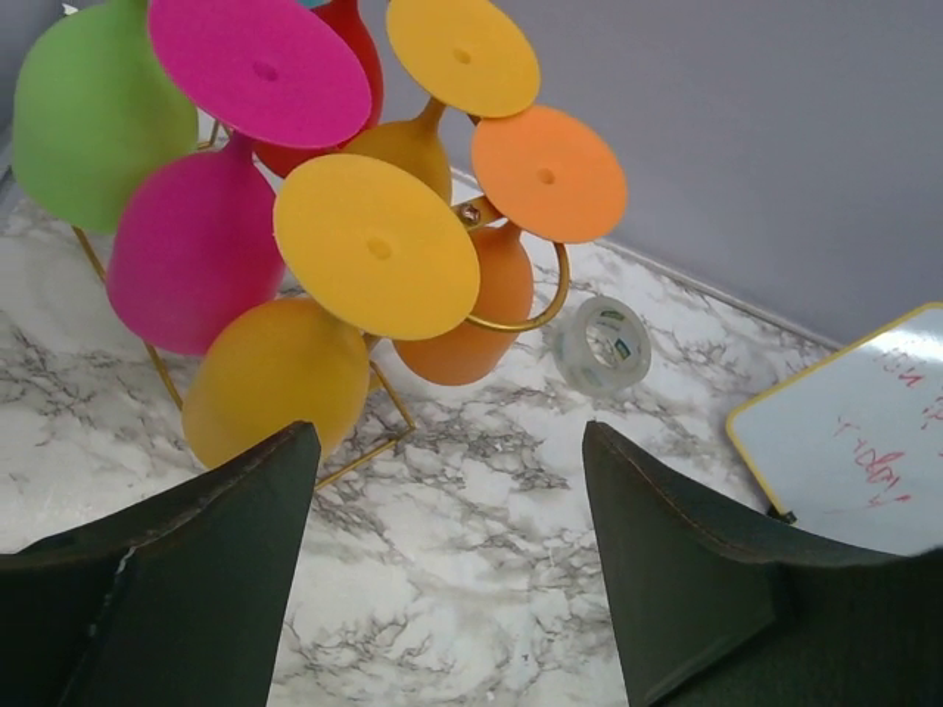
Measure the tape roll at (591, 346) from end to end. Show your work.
True span ≈ 11.4 cm
Endpoints: (558, 369), (643, 324)
Span in pixels = √((643 - 558)² + (369 - 324)²) = 96 px
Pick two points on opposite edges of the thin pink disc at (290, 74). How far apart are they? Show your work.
True span ≈ 7.0 cm
Endpoints: (168, 74), (364, 74)
Span in pixels = 364 - 168 = 196 px
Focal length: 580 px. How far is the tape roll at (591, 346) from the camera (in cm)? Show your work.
Distance = focal length × true span / span in pixels = 580 × 11.4 / 96 = 68.9 cm
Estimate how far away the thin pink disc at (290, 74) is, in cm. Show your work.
Distance = focal length × true span / span in pixels = 580 × 7.0 / 196 = 20.7 cm
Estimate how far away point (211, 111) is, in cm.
18.2
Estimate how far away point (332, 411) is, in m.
0.260
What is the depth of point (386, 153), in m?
0.300
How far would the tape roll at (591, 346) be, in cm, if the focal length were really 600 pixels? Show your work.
Distance = focal length × true span / span in pixels = 600 × 11.4 / 96 = 71.2 cm
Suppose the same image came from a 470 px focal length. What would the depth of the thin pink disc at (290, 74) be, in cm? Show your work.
Distance = focal length × true span / span in pixels = 470 × 7.0 / 196 = 16.8 cm
